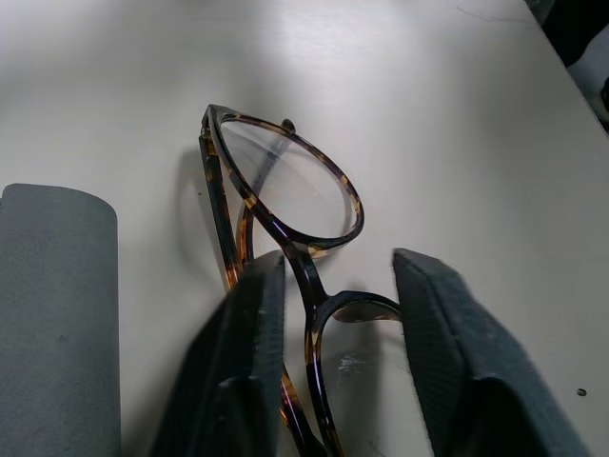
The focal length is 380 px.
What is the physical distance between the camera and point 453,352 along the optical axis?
61 millimetres

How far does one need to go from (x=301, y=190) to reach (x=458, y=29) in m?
0.125

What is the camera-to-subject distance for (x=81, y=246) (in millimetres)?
93

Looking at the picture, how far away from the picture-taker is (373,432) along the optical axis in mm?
94

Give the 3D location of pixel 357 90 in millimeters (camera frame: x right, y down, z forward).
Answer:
(21, -57, 154)

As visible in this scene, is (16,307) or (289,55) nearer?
(16,307)

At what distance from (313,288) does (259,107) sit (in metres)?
0.079

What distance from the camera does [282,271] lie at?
90 mm

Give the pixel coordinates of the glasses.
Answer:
(286, 204)

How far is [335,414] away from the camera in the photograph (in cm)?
9.5

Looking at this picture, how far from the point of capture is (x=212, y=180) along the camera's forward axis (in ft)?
0.406

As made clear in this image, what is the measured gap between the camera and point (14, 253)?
0.276ft

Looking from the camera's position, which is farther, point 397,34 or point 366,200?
point 397,34

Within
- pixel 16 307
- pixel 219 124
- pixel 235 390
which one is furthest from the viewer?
pixel 219 124

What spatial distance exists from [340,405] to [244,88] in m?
0.120

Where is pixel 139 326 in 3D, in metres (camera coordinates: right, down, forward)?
(-0.046, 0.027, 0.103)

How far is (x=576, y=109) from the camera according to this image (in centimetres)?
16.2

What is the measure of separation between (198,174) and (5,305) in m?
0.067
